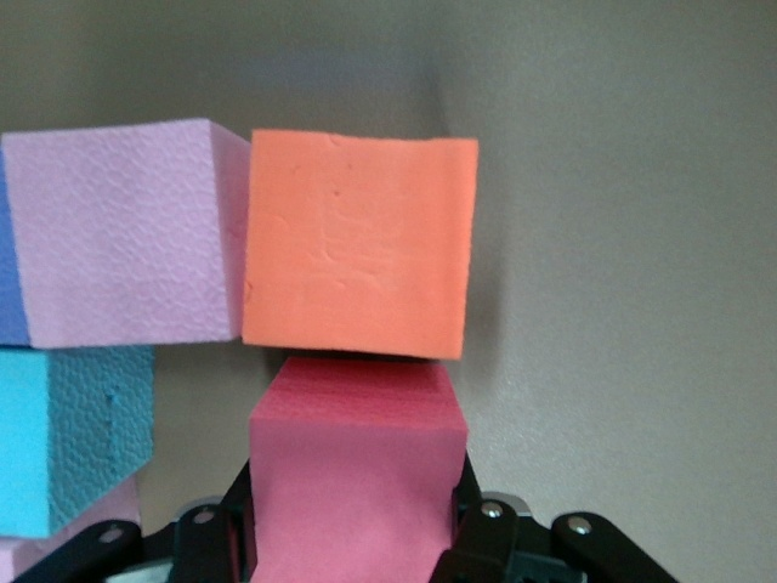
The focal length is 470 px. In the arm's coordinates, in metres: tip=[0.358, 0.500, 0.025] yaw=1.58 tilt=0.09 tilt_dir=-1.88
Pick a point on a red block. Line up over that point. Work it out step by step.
Red block: pixel (359, 486)
Spot straight below the gripper: (360, 464)
Gap right in the picture: about 0.006 m
Gap up in the picture: about 0.013 m, after correcting for the viewing angle (in raw pixels, the point is below the landing spot)
Picture right, in the arm's axes = (cos(yaw), sin(yaw)) = (cos(1.58), sin(1.58)) = (-0.009, 1.000)
Picture up, in the arm's axes = (-sin(yaw), cos(yaw)) = (-1.000, -0.009)
Move = gap right * picture right + gap up * picture up = 0.006 * (-0.009, 1.000) + 0.013 * (-1.000, -0.009) = (-0.013, 0.006) m
Target = tip + move = (0.358, 0.500) + (-0.013, 0.006) = (0.345, 0.506) m
Distance to move = sqrt((-0.013)^2 + 0.006^2) = 0.014 m
Already lined up (within 0.02 m)? 0.014 < 0.02, so yes
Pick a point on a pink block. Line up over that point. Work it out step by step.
Pink block: pixel (122, 237)
Spot straight below the gripper: (360, 464)
Gap right in the picture: about -0.058 m
Gap up in the picture: about 0.079 m
Picture right, in the arm's axes = (cos(yaw), sin(yaw)) = (cos(1.58), sin(1.58)) = (-0.009, 1.000)
Picture up, in the arm's axes = (-sin(yaw), cos(yaw)) = (-1.000, -0.009)
Move = gap right * picture right + gap up * picture up = -0.058 * (-0.009, 1.000) + 0.079 * (-1.000, -0.009) = (-0.078, -0.059) m
Target = tip + move = (0.358, 0.500) + (-0.078, -0.059) = (0.280, 0.441) m
Distance to move = sqrt((-0.078)^2 + (-0.059)^2) = 0.098 m
Already lined up (within 0.02 m)? 0.098 >= 0.02, so no
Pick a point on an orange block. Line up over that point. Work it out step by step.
Orange block: pixel (359, 250)
Spot straight below the gripper: (360, 464)
Gap right in the picture: about 0.006 m
Gap up in the picture: about 0.074 m
Picture right, in the arm's axes = (cos(yaw), sin(yaw)) = (cos(1.58), sin(1.58)) = (-0.009, 1.000)
Picture up, in the arm's axes = (-sin(yaw), cos(yaw)) = (-1.000, -0.009)
Move = gap right * picture right + gap up * picture up = 0.006 * (-0.009, 1.000) + 0.074 * (-1.000, -0.009) = (-0.074, 0.005) m
Target = tip + move = (0.358, 0.500) + (-0.074, 0.005) = (0.284, 0.505) m
Distance to move = sqrt((-0.074)^2 + 0.005^2) = 0.074 m
Already lined up (within 0.02 m)? 0.074 >= 0.02, so no
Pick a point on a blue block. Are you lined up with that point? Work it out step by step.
Blue block: pixel (68, 431)
Spot straight below the gripper: (360, 464)
Gap right in the picture: about -0.091 m
Gap up in the picture: about 0.018 m
Picture right, in the arm's axes = (cos(yaw), sin(yaw)) = (cos(1.58), sin(1.58)) = (-0.009, 1.000)
Picture up, in the arm's axes = (-sin(yaw), cos(yaw)) = (-1.000, -0.009)
Move = gap right * picture right + gap up * picture up = -0.091 * (-0.009, 1.000) + 0.018 * (-1.000, -0.009) = (-0.017, -0.091) m
Target = tip + move = (0.358, 0.500) + (-0.017, -0.091) = (0.341, 0.409) m
Distance to move = sqrt((-0.017)^2 + (-0.091)^2) = 0.093 m
Lined up (within 0.02 m)? 0.093 >= 0.02, so no
